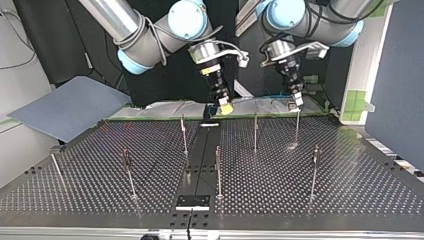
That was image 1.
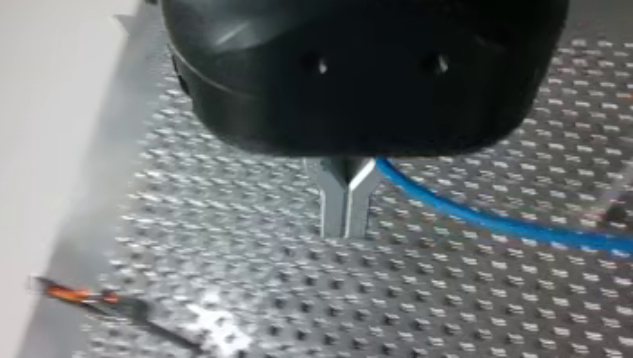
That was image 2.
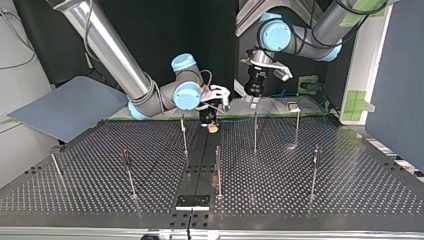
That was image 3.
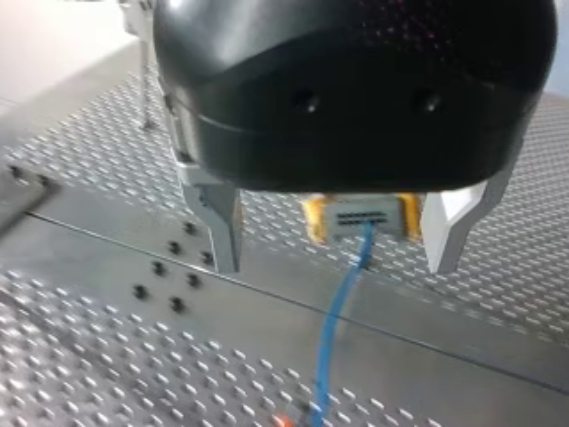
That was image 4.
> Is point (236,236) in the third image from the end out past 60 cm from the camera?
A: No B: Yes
A
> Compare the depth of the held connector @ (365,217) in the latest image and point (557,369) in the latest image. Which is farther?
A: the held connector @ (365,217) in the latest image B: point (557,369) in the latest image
B
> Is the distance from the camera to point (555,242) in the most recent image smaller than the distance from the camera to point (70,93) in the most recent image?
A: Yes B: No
A
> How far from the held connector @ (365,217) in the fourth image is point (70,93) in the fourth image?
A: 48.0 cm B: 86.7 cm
A
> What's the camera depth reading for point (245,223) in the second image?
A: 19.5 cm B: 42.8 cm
B
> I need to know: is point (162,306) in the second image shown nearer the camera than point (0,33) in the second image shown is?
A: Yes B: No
A
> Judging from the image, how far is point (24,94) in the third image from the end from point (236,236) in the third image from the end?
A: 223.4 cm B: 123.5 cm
B
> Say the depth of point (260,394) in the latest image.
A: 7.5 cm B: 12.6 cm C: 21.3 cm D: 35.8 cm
D
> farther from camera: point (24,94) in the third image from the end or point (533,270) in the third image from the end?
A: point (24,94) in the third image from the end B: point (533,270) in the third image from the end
A
